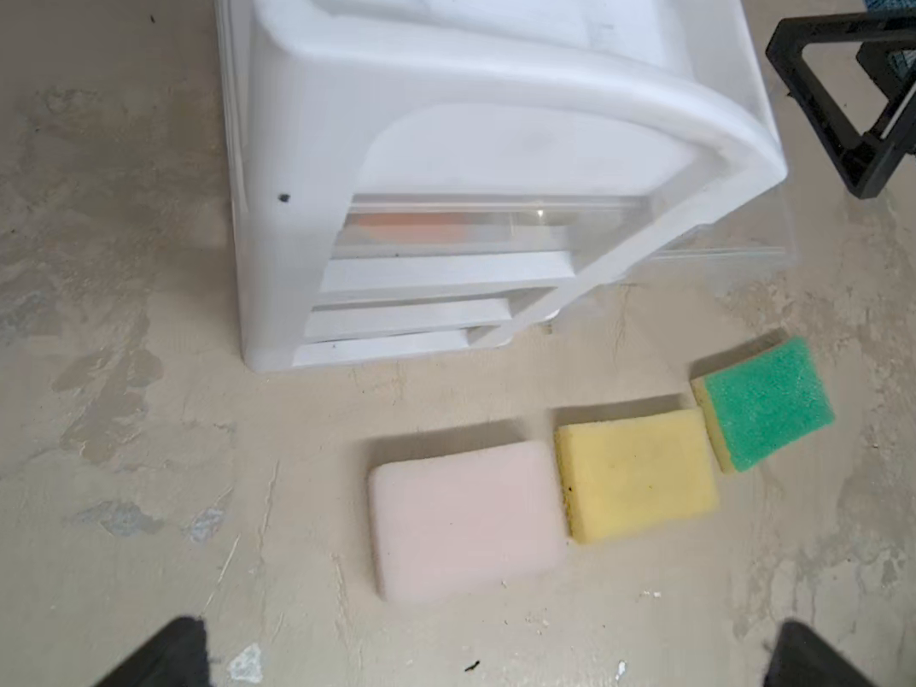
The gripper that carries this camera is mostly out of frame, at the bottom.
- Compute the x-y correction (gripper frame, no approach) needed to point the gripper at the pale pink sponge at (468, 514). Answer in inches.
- Go 0.7 inches to the left and 6.5 inches down.
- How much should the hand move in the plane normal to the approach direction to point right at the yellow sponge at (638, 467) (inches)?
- Aligning the claw with the yellow sponge at (638, 467) in the gripper's frame takes 3.8 inches to the right and 6.5 inches down.
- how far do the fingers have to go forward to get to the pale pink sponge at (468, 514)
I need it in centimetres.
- 20.2 centimetres ahead.
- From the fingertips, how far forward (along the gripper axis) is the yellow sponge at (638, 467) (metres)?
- 0.242 metres along the approach axis.
